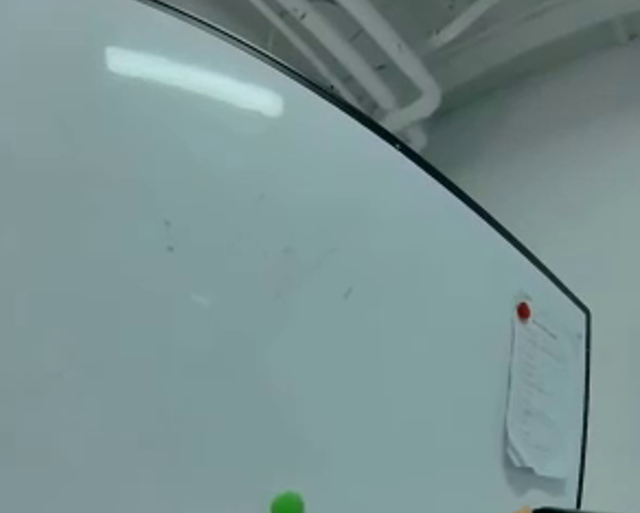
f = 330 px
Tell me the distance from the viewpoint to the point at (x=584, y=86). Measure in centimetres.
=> The depth of the point at (x=584, y=86) is 128.9 cm.
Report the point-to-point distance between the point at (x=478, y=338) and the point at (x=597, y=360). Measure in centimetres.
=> A straight line from the point at (x=478, y=338) to the point at (x=597, y=360) would be 57.2 cm long.
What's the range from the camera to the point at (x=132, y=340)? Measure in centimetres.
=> Seen from the camera, the point at (x=132, y=340) lies at a depth of 26.1 cm.
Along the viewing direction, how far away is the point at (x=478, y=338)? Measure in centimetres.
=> Seen from the camera, the point at (x=478, y=338) lies at a depth of 40.2 cm.
